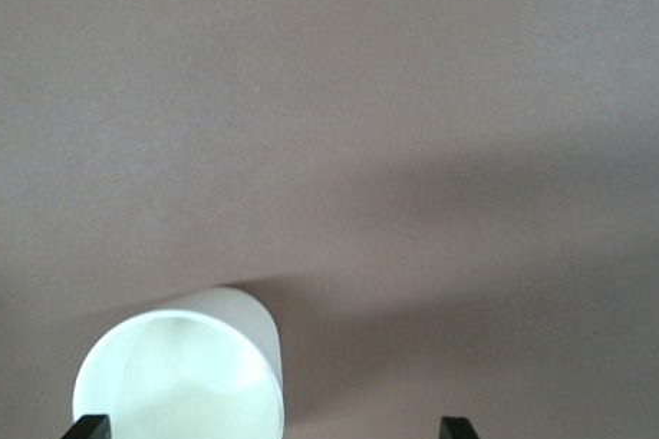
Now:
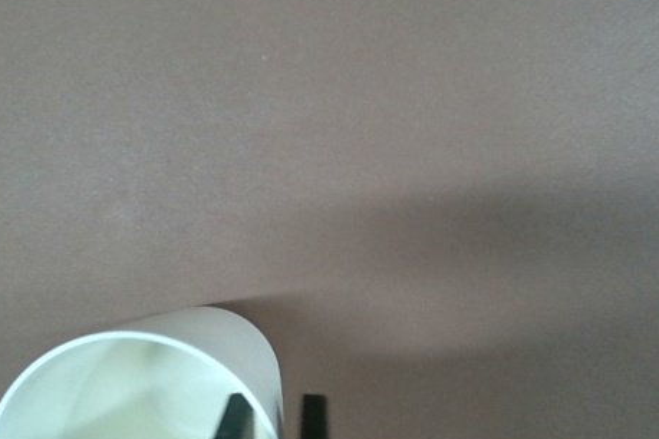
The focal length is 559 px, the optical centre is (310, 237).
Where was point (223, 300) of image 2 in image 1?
[232, 281]
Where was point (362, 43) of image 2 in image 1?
[335, 74]
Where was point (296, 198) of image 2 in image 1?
[287, 199]
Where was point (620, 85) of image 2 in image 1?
[541, 101]
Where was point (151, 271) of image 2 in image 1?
[174, 261]
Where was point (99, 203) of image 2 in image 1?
[131, 208]
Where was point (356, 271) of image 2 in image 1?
[337, 255]
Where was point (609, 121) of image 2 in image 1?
[533, 130]
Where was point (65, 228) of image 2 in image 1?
[104, 229]
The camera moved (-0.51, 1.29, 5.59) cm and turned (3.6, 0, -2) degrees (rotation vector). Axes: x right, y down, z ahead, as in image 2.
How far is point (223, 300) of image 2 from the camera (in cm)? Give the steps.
Same point in image 1: (232, 281)
Lens distortion: small
Corrected for the turn = (232, 281) rotated by (-3.6, 0, 2) degrees = (229, 314)
Parallax in y = 314 - 300 = 14 px
Pixels from centre = 314 - 237 = 77 px
Depth = (focal length · move down - pixels from centre · move ahead) / parallax = (559 · 1.29 - 77 · 5.59) / 14 = (721.11 - 430.43) / 14 = 290.68 / 14 = 20.8 cm
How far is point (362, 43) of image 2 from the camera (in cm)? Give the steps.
Same point in image 1: (335, 74)
Lens distortion: small
Corrected for the turn = (335, 74) rotated by (-3.6, 0, 2) degrees = (340, 112)
Parallax in y = 112 - 43 = 69 px
Pixels from centre = 112 - 237 = -125 px
Depth = (focal length · move down - pixels from centre · move ahead) / parallax = (559 · 1.29 - (-125) · 5.59) / 69 = (721.11 - (-698.75)) / 69 = 1419.86 / 69 = 20.6 cm
